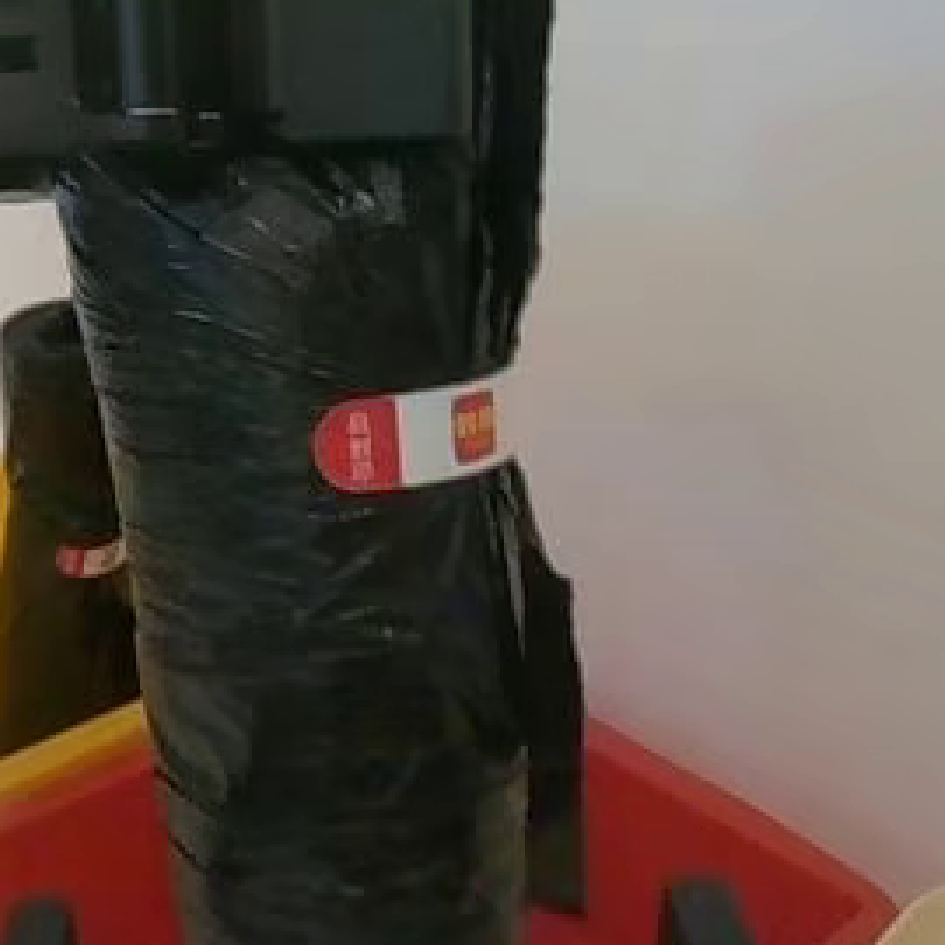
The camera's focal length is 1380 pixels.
The width of the red label is 1.1 centimeters.
The estimated depth of the garbage bag from the camera is 16.0 centimeters.
From the viewpoint of this photo, the red label is 14.7 centimeters away.
